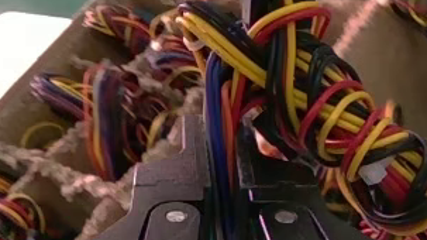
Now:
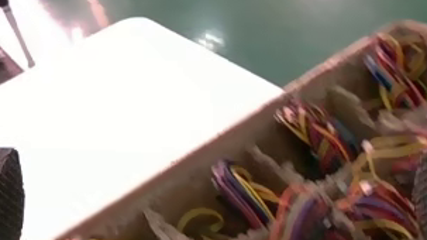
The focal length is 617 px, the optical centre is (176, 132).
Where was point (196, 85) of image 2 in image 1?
hidden
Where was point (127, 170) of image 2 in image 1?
hidden
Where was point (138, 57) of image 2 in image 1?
[9, 47]
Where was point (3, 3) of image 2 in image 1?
out of view
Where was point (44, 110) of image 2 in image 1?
out of view
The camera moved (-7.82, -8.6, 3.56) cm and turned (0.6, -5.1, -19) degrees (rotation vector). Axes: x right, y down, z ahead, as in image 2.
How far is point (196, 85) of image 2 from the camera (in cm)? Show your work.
In image 1: hidden, so can't triangulate
Depth by eye ≈ 105.1 cm
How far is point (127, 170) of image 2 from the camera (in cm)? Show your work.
In image 1: hidden, so can't triangulate
Depth by eye ≈ 91.4 cm
